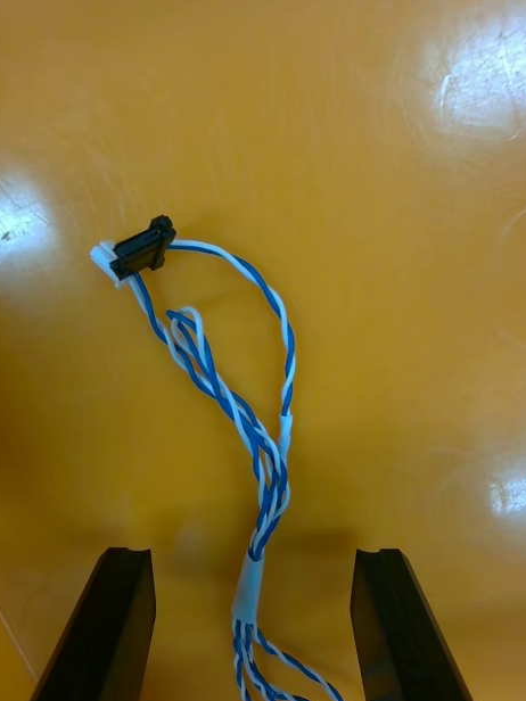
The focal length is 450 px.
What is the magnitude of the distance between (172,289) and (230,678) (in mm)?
113

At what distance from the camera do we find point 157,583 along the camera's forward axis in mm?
117

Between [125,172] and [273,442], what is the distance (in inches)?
2.48

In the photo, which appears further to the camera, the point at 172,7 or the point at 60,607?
the point at 60,607

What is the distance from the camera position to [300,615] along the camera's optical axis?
12.0 cm

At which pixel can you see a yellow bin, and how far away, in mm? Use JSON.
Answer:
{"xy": [334, 118], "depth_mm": 84}

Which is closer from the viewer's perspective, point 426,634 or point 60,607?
point 426,634

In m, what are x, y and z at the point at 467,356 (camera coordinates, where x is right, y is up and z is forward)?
(0.044, -0.001, 0.098)

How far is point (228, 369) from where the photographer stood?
0.099m

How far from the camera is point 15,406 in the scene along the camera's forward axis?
0.334 ft

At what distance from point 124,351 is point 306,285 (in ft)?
0.137

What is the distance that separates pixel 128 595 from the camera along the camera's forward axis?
3.40 inches

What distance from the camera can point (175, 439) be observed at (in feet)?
0.342

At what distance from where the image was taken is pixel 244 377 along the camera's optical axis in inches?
3.90

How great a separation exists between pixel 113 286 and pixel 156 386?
24mm

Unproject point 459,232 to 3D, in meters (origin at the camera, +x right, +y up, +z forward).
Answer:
(0.039, 0.024, 0.090)

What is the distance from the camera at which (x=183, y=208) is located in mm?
88

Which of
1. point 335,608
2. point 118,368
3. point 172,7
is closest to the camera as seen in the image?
point 172,7
